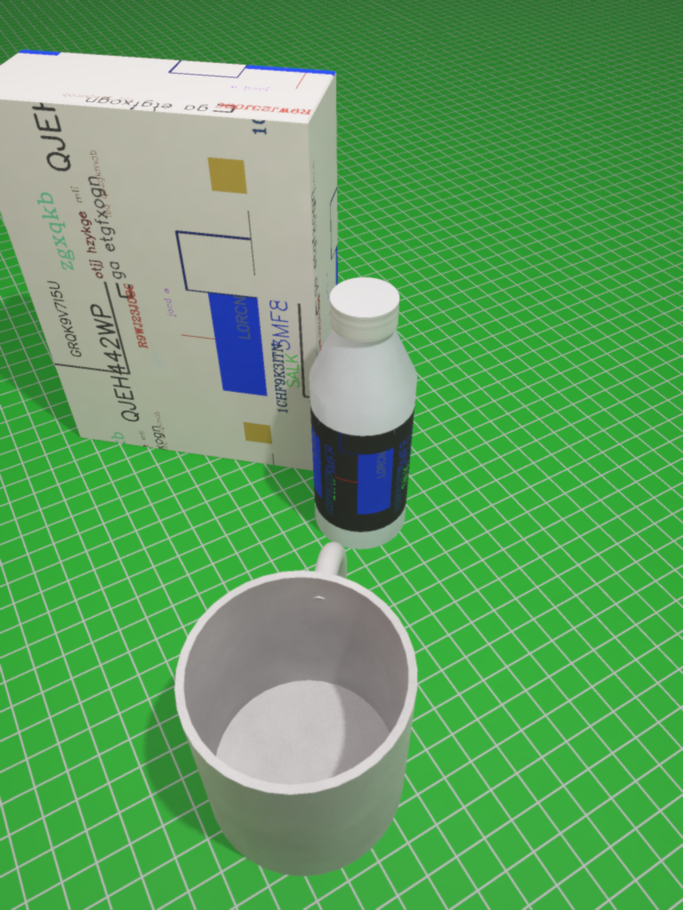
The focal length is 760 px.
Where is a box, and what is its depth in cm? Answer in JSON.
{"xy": [176, 243], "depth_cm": 35.8}
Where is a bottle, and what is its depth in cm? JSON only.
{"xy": [362, 417], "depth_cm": 34.3}
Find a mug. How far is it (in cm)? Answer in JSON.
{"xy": [300, 715], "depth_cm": 34.4}
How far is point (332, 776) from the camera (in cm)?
32.6
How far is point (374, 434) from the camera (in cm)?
35.2
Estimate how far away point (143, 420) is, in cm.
45.2
